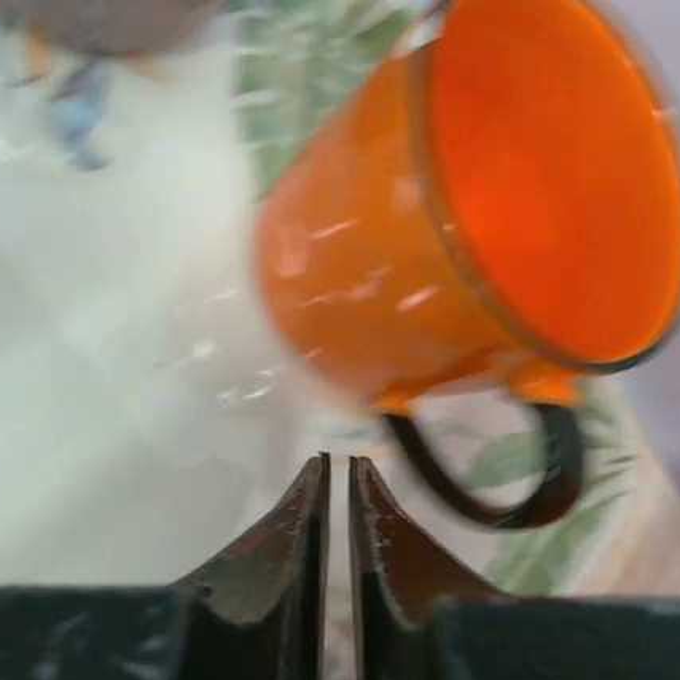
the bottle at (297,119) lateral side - not in frame
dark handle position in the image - (559,468)
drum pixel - not visible
